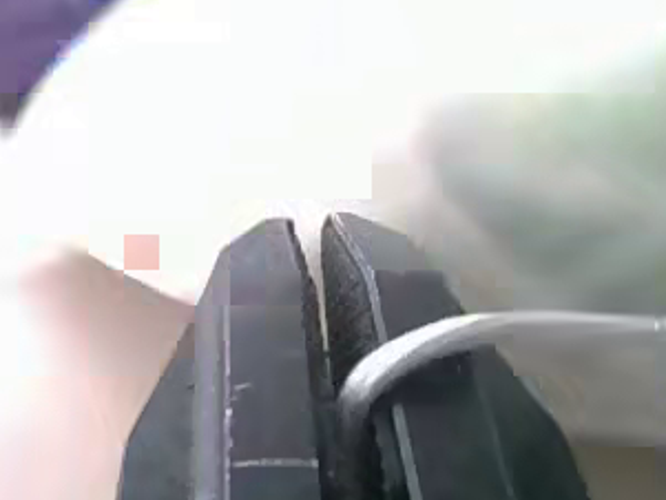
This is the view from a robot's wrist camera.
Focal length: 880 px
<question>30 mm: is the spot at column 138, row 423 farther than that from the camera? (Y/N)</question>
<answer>Y</answer>
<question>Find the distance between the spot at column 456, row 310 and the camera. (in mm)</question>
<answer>75 mm</answer>
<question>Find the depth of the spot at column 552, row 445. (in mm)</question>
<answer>67 mm</answer>
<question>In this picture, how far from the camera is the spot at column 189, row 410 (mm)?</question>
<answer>66 mm</answer>
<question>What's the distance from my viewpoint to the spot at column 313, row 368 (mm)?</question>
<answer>70 mm</answer>
